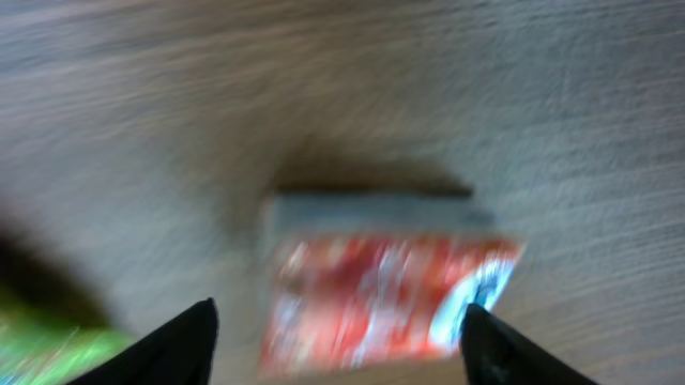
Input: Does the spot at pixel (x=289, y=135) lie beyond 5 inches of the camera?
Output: Nope.
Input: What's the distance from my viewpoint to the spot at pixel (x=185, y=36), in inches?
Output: 3.2
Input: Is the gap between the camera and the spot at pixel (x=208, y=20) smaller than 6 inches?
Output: Yep.
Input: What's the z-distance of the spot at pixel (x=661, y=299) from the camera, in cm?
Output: 17.9
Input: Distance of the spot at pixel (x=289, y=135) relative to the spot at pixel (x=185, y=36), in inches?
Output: 1.4
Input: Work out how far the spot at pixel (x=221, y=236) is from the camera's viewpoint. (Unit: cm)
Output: 10.9
